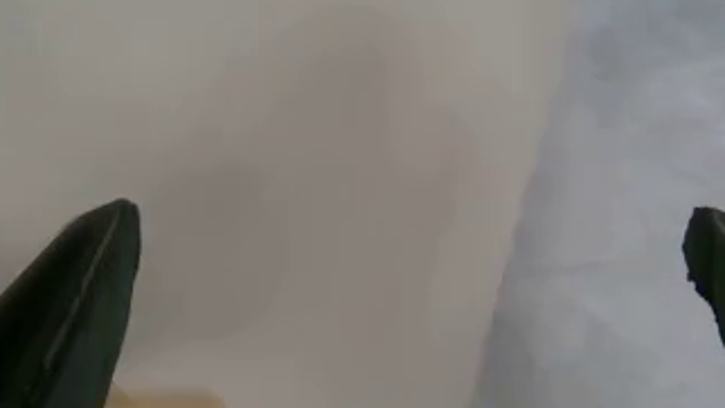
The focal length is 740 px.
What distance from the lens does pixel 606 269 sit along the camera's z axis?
0.705 meters

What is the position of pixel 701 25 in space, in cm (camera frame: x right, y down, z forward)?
(33.0, -17.3, 73.3)

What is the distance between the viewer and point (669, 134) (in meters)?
0.714

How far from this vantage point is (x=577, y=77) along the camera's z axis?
29.84 inches

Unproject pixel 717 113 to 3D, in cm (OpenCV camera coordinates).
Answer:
(33.4, -8.5, 70.6)

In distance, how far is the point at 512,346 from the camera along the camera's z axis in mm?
720

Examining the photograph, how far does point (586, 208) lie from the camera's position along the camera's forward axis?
28.49 inches

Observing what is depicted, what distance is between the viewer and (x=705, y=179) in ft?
2.275

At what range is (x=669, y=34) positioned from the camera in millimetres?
739

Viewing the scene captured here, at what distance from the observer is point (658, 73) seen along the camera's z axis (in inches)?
28.81

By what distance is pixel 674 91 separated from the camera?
2.372 feet
